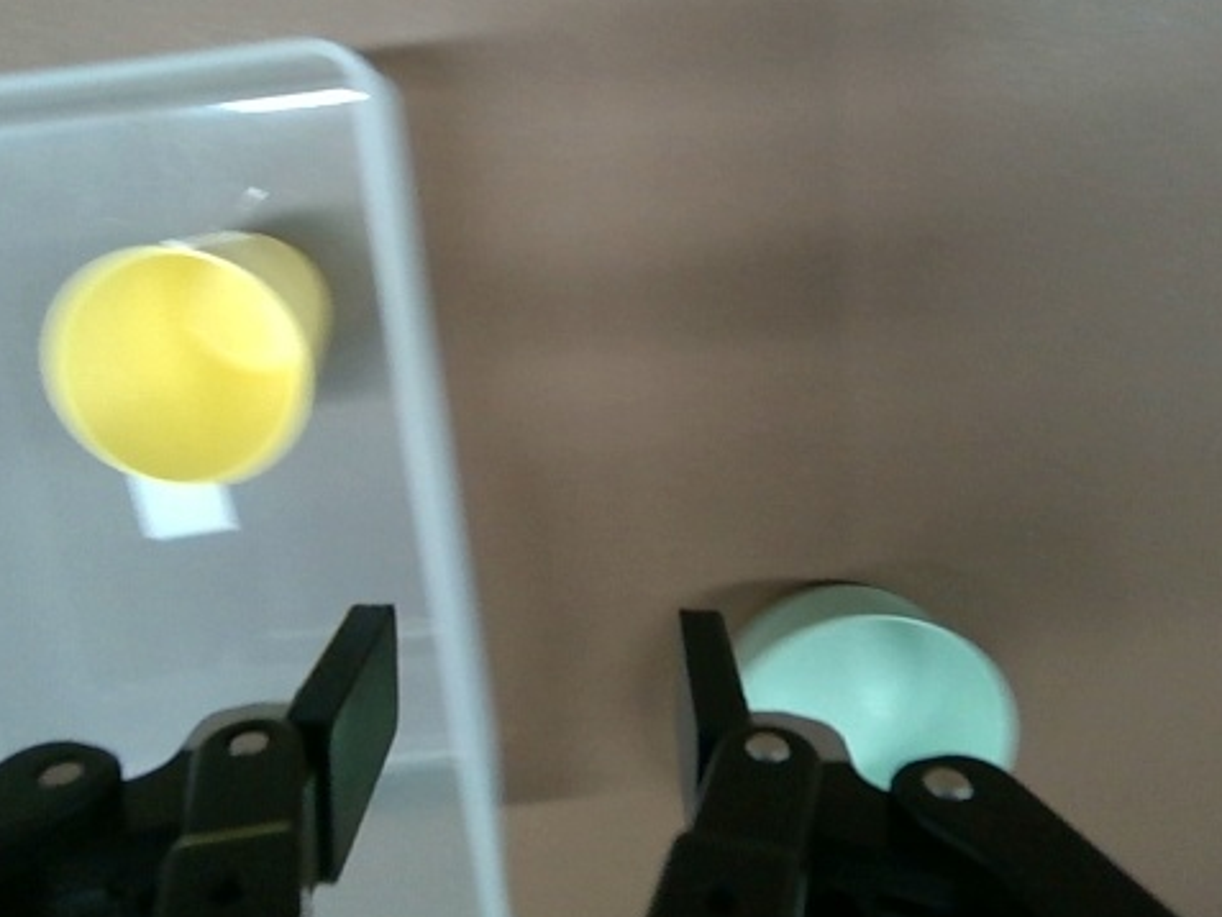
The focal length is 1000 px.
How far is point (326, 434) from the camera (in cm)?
39.7
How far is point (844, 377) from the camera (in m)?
0.401
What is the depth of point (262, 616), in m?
0.416
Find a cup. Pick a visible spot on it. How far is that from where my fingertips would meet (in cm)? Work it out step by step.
Where the fingertips would meet: pixel (535, 696), depth ≈ 16.4 cm
Cup: pixel (849, 657), depth ≈ 43.5 cm
Forward = object depth - fingertip depth = 43.5 - 16.4 = 27.1 cm
Right of the fingertips ≈ 12.1 cm
Down from the fingertips ≈ 8.5 cm
Straight-line distance = √(forward² + right² + down²) = √(27.1² + 12.1² + 8.5²) = 30.9 cm
